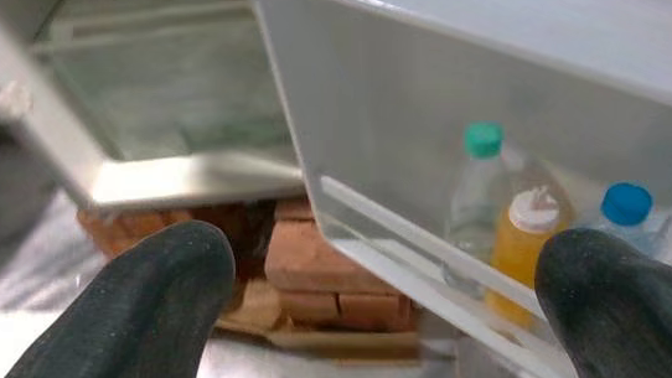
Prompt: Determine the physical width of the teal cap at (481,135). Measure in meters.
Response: Maybe 0.028 meters.

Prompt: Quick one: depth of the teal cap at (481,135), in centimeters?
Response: The teal cap at (481,135) sits about 38.6 centimeters away.

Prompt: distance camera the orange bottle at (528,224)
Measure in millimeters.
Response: It's about 391 millimeters away.

